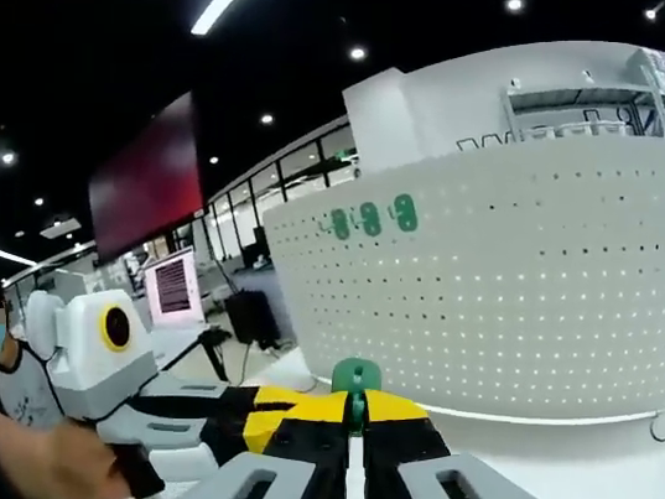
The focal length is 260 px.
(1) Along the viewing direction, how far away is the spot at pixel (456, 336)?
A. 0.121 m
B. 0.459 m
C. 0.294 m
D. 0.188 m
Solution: C.
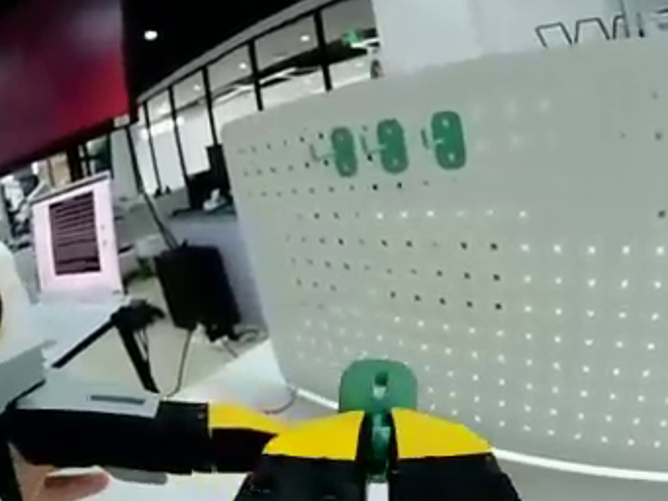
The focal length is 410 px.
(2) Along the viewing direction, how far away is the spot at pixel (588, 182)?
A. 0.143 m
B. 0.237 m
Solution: B.
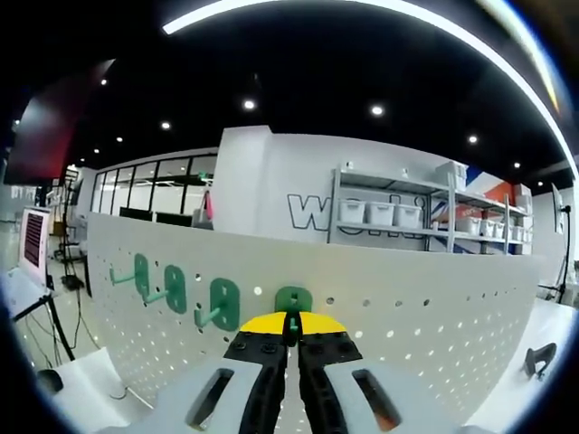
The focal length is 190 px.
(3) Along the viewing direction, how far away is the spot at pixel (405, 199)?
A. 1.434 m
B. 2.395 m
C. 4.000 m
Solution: B.
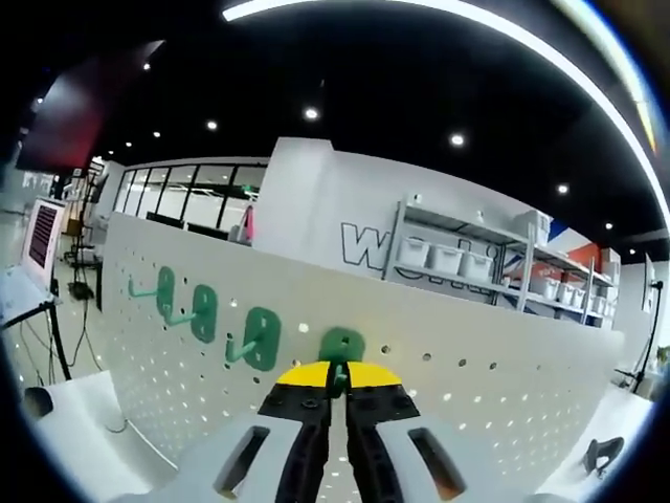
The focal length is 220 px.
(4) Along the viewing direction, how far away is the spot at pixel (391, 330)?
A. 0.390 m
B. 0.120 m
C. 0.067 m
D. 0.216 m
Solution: B.
